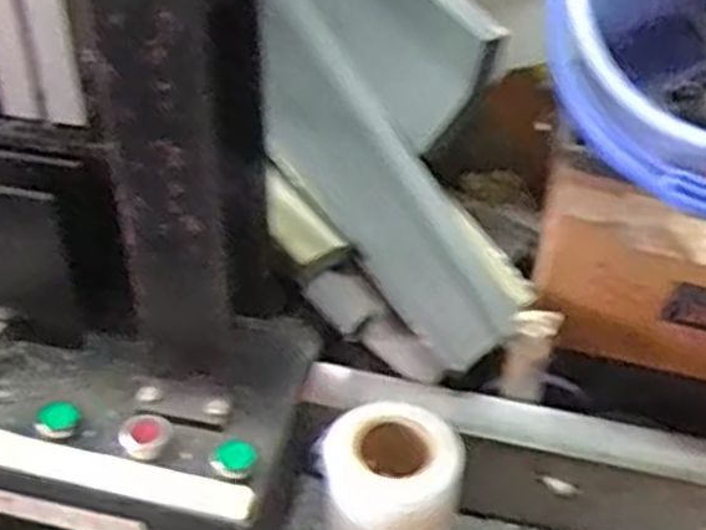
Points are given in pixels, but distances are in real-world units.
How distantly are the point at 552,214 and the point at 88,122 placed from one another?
12.13 inches

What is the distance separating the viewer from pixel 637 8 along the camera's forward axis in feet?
2.30

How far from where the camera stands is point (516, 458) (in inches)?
24.79

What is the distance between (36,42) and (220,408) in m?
0.26

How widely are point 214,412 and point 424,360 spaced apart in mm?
162

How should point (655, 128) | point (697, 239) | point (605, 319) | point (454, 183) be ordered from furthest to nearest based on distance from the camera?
point (454, 183)
point (605, 319)
point (697, 239)
point (655, 128)

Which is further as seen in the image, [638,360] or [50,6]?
[638,360]

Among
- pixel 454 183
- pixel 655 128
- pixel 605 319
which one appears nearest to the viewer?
pixel 655 128

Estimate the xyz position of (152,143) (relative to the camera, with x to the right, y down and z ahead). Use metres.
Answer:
(-0.112, -0.067, 0.524)

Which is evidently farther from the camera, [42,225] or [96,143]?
[42,225]

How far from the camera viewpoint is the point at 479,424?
63.3 cm

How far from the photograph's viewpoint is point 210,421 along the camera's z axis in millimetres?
625

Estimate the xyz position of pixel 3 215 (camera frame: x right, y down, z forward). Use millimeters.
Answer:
(-245, -34, 653)

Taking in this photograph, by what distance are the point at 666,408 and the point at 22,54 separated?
0.52 meters

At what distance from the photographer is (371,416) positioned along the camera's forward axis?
603mm

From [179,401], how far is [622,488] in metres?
0.30

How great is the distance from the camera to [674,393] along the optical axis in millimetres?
723

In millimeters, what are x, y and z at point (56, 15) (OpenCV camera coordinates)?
(-174, -146, 553)

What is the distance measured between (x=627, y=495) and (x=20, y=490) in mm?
397

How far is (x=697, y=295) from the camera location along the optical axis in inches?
24.98

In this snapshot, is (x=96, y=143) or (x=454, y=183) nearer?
(x=96, y=143)

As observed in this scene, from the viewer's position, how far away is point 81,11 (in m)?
0.53

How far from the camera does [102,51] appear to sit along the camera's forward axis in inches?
20.27
